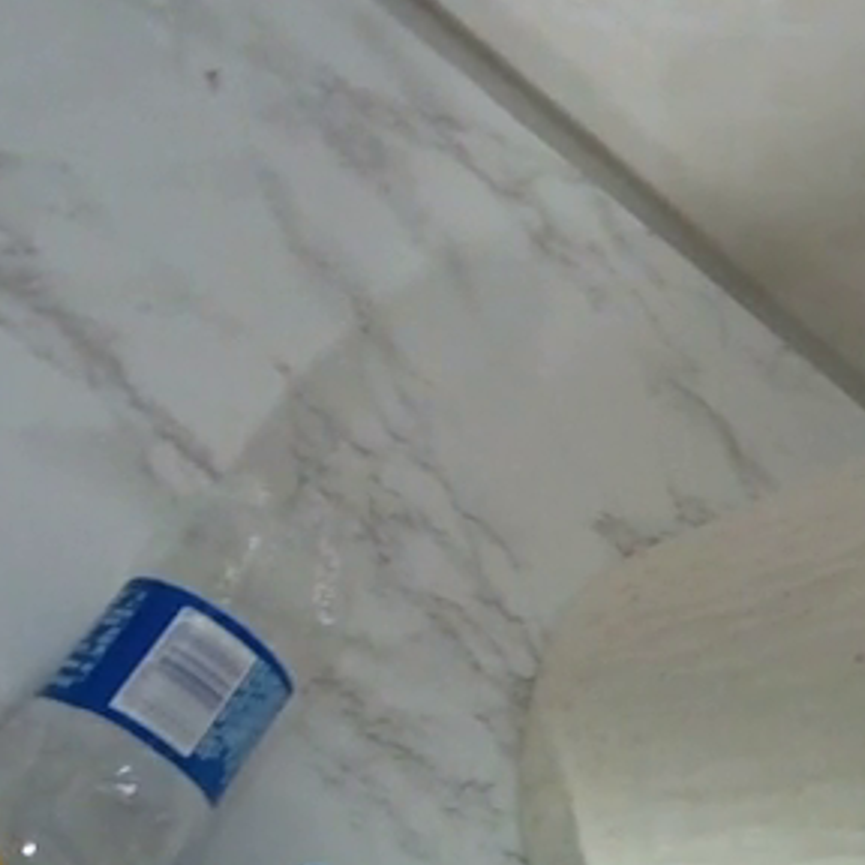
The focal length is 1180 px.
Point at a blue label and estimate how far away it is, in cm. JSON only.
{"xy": [169, 668], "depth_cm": 30.8}
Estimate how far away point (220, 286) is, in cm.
41.3
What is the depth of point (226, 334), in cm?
40.9
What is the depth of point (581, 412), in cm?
51.9
